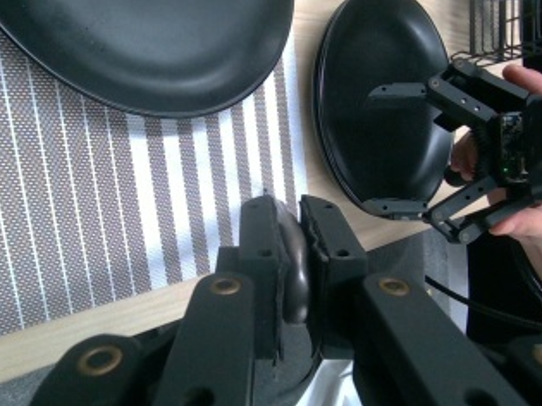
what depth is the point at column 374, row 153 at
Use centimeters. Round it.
~37 cm
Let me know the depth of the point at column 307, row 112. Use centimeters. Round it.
~33 cm
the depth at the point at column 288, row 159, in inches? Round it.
~12 in
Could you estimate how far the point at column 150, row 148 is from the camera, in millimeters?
~242 mm
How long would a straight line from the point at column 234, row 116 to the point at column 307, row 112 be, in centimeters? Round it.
~8 cm
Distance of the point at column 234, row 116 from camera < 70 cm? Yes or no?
Yes
